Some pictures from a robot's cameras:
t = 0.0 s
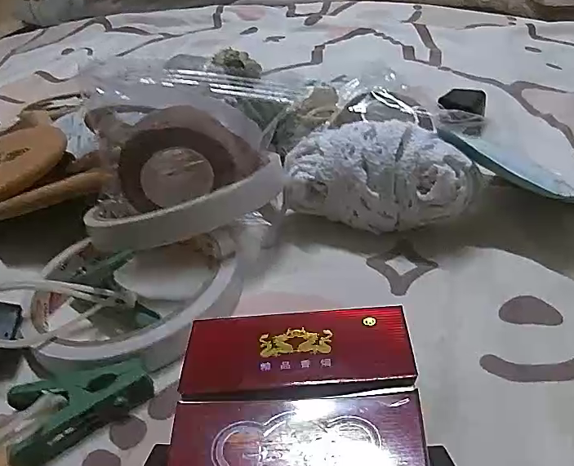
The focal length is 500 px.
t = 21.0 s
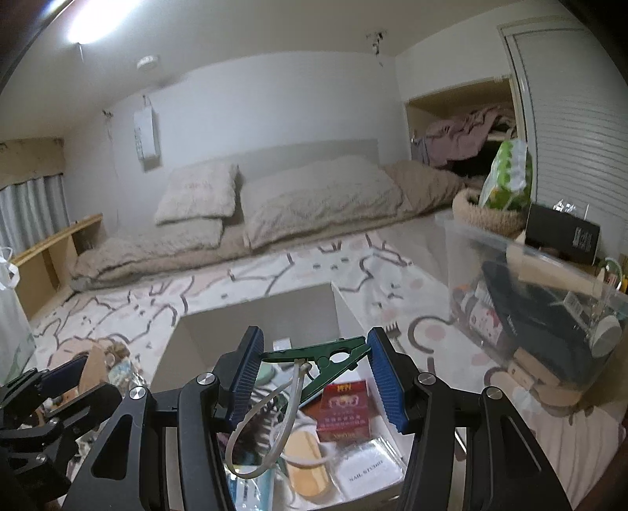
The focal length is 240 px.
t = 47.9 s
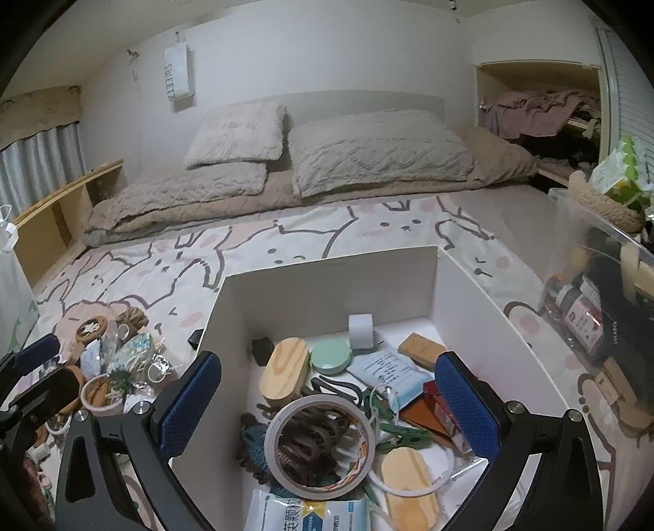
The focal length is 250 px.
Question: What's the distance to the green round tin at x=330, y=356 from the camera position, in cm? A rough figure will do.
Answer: roughly 29 centimetres

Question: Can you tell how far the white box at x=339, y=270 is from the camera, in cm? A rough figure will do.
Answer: roughly 29 centimetres

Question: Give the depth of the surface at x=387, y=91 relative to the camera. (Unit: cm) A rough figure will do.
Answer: roughly 92 centimetres

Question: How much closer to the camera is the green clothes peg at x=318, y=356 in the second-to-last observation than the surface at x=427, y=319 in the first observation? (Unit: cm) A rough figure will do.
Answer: 5 centimetres

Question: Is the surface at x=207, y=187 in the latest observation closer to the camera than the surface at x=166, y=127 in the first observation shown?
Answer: no

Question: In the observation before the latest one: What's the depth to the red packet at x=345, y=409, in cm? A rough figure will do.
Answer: roughly 23 centimetres

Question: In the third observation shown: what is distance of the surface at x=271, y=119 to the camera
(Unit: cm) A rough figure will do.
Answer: roughly 82 centimetres

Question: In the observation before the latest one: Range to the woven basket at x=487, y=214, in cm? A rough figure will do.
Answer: roughly 26 centimetres

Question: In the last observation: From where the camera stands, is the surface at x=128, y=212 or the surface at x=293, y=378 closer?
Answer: the surface at x=293, y=378

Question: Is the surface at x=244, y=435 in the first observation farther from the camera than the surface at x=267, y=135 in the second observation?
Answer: no

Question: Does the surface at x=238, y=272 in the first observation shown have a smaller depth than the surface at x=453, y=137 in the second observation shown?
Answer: yes

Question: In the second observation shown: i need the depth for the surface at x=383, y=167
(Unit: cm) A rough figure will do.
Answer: roughly 121 centimetres

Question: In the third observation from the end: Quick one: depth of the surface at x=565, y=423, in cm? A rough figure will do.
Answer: roughly 12 centimetres

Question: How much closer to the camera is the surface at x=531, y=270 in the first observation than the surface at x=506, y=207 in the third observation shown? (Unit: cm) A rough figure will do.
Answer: 44 centimetres

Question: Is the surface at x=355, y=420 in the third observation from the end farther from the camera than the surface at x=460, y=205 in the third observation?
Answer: no

